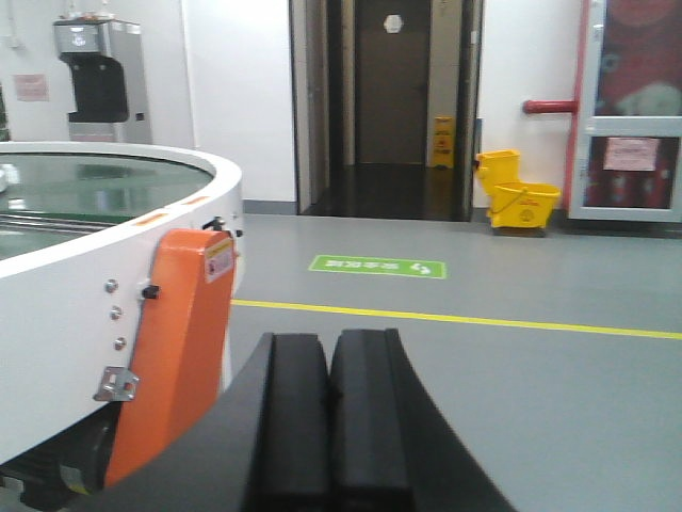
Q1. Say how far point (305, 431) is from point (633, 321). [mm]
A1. 2595 mm

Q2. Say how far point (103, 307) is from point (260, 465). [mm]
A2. 767 mm

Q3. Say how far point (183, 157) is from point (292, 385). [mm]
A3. 1635 mm

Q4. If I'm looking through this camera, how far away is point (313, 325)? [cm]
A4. 234.4 cm

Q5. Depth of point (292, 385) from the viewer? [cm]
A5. 10.3 cm

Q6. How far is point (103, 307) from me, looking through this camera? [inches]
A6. 30.4 in

